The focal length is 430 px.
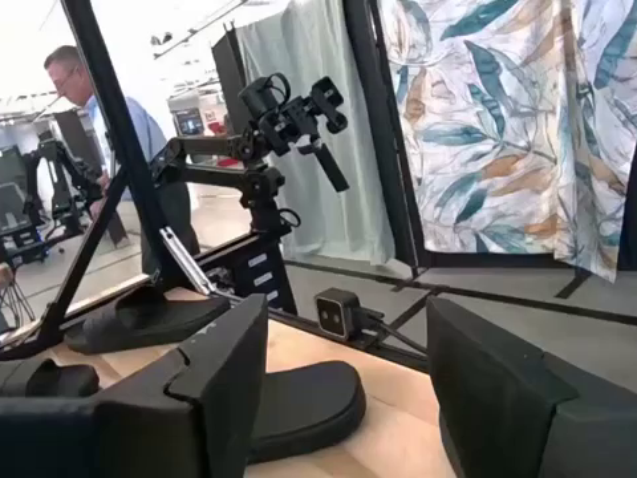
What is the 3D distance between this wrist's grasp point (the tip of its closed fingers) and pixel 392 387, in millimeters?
319

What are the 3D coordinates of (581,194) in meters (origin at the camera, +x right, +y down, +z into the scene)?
(1.033, -0.174, 1.683)

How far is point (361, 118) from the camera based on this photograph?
2253 millimetres

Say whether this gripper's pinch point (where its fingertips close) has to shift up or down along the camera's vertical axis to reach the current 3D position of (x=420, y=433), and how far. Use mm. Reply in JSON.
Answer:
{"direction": "down", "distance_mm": 135}

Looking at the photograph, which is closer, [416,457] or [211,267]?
[416,457]

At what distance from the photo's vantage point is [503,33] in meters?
1.641

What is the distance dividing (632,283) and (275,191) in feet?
5.268

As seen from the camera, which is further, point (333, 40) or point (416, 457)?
point (333, 40)

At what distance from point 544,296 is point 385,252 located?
2.992 feet

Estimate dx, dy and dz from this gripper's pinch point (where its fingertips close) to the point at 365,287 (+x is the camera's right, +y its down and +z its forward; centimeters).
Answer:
(25.5, 25.3, 231.6)

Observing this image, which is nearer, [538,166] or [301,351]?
[301,351]

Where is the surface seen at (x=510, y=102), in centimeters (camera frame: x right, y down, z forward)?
(76.7, -54.5, 172.2)

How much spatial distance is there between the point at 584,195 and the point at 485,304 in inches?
22.94

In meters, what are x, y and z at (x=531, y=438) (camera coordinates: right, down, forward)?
(0.032, 0.030, 0.064)

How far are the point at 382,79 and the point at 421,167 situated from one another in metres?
0.467

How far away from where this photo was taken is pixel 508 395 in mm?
69

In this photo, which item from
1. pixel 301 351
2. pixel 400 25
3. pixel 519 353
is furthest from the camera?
pixel 400 25

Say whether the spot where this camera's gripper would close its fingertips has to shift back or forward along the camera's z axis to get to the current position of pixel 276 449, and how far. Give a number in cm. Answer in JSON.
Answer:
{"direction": "forward", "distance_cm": 23.8}

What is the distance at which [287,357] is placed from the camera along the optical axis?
1.579 feet

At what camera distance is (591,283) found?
5.882 feet

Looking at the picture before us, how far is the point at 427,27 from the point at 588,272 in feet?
4.153

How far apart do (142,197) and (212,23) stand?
109.81 inches

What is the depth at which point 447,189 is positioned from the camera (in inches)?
80.27

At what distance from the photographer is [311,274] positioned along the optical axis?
9.145ft

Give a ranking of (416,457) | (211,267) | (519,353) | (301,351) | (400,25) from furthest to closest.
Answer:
(400,25) > (211,267) > (301,351) > (416,457) > (519,353)

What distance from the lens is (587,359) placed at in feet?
4.615

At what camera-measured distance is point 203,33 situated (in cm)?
319.3
